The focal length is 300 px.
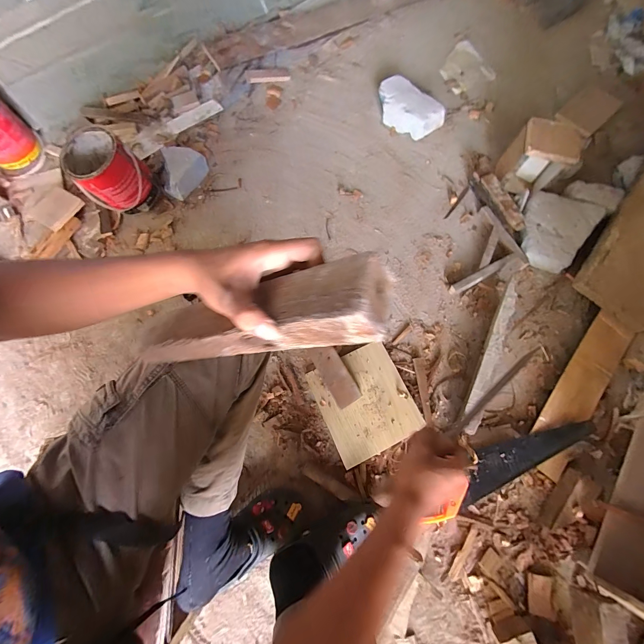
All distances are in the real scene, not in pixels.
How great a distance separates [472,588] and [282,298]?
73.5 centimetres

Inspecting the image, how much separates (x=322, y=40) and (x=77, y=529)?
1458mm

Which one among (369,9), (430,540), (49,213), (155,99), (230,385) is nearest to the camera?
(230,385)

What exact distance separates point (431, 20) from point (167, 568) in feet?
5.69

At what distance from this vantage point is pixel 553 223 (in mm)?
779

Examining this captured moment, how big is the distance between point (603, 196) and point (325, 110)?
2.793 feet

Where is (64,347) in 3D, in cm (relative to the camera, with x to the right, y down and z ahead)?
(-65.4, 6.5, 75.0)

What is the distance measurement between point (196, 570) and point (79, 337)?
615 millimetres

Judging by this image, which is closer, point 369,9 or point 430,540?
point 430,540

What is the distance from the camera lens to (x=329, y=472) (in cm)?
65.6

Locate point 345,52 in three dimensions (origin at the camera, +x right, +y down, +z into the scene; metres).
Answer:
(0.084, -0.975, 1.070)

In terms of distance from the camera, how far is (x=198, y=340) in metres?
0.31

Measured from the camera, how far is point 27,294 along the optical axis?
0.910 feet

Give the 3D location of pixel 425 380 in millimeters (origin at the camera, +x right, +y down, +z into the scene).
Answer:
(249, 142, 711)

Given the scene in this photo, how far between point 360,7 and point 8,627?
1.72 meters

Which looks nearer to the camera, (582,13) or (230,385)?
(230,385)

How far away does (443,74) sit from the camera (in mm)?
1010

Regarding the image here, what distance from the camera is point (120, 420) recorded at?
392mm

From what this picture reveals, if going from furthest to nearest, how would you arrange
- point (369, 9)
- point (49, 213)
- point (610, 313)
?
point (369, 9) > point (49, 213) > point (610, 313)

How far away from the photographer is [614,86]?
0.99m

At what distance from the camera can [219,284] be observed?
25.3cm

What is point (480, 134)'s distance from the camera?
37.09 inches

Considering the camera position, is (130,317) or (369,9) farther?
(369,9)
